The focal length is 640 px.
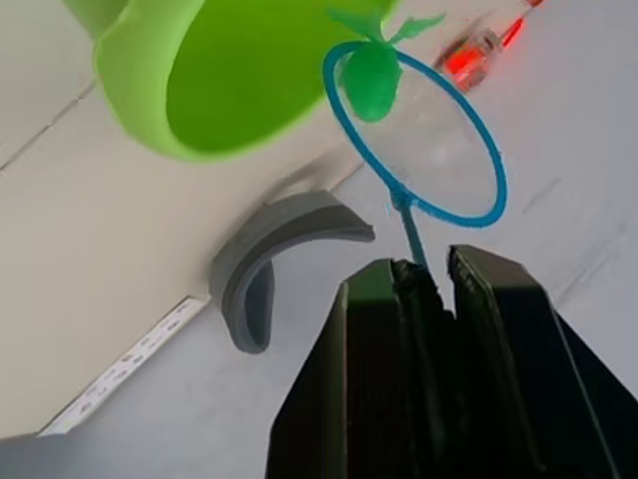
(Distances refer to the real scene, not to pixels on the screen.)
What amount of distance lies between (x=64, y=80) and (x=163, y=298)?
296 millimetres

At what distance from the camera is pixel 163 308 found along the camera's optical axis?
1.794 ft

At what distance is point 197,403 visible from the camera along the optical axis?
0.65 m

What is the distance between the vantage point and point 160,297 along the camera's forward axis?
0.52 m

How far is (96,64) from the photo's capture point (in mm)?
154

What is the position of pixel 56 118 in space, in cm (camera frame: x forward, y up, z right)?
(26.7, 4.9, -10.6)

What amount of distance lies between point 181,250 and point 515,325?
42.2cm

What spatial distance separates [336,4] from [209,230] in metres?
0.30

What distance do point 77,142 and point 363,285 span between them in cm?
24.3

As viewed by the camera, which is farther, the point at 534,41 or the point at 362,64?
the point at 534,41

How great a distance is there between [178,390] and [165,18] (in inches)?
22.04

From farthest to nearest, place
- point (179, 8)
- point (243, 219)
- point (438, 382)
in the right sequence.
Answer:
point (243, 219)
point (179, 8)
point (438, 382)

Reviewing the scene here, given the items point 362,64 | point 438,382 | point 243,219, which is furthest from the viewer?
point 243,219

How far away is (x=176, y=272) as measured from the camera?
498mm

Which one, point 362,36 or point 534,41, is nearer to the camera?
point 362,36

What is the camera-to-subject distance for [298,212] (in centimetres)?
50.6

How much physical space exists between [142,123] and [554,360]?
129 millimetres

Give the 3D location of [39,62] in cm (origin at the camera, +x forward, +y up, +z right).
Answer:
(23.7, 6.4, -10.0)

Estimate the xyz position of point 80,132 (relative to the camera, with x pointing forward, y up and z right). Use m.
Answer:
(0.284, 0.046, -0.103)

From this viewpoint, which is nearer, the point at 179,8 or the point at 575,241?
the point at 179,8

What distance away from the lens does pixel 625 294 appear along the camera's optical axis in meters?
0.53

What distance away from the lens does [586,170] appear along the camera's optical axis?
547 mm

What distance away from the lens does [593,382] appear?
0.06 meters
